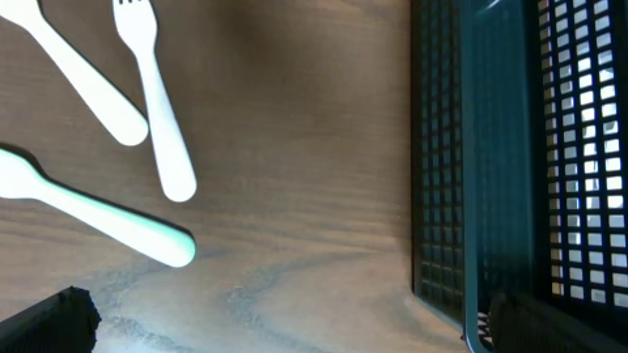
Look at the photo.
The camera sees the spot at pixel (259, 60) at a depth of 30.0 centimetres.
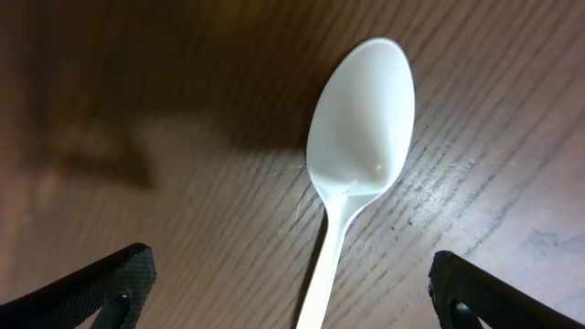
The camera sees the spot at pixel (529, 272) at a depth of 13.3 centimetres.
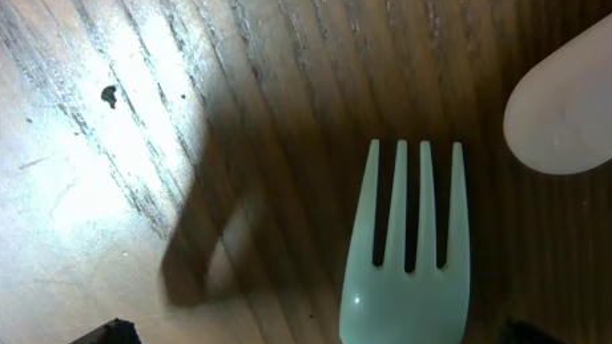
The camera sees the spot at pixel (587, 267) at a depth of 8.9 centimetres.
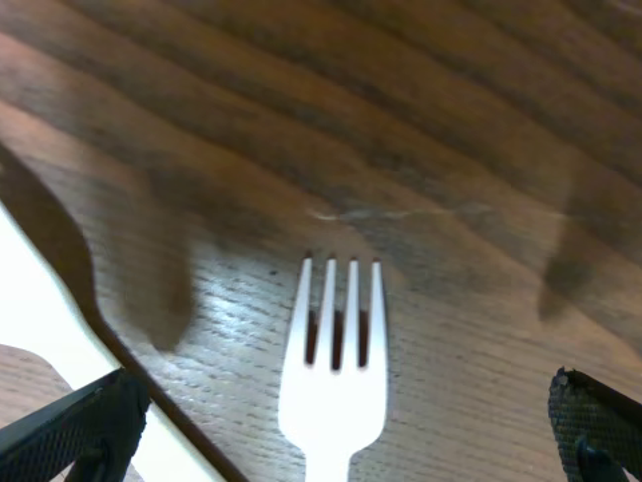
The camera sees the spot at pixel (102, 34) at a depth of 8.1 centimetres.
